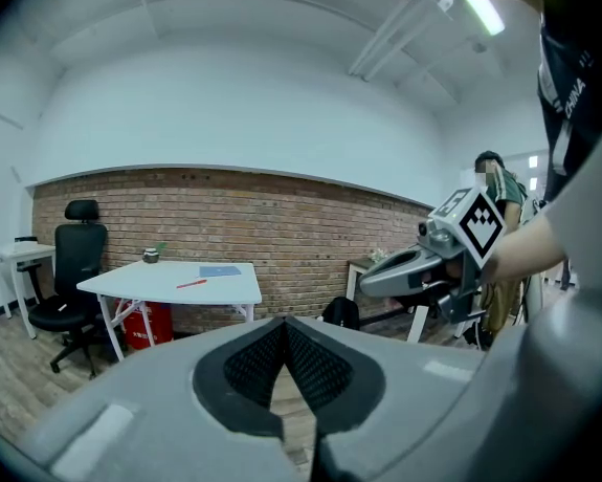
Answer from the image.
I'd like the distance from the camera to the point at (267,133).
Around 1048 millimeters

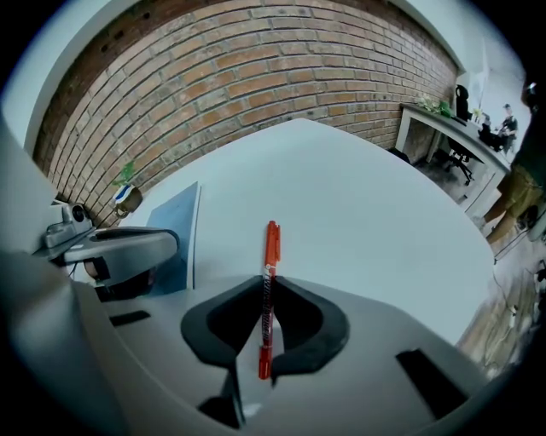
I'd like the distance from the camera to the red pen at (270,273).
Around 116 millimeters

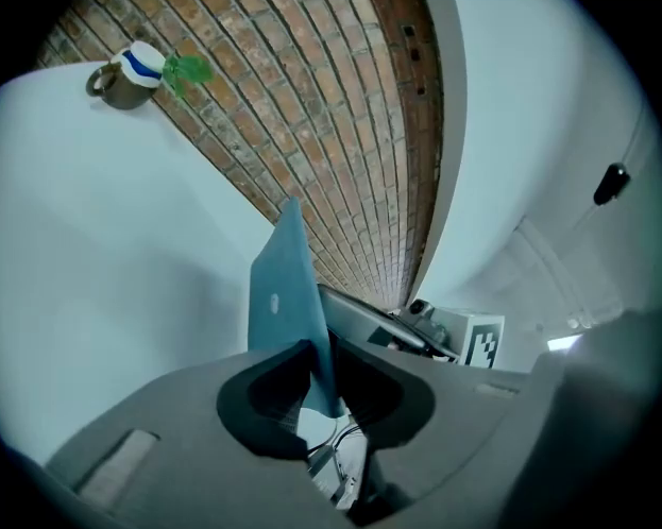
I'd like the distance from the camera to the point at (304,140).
Around 394 millimeters

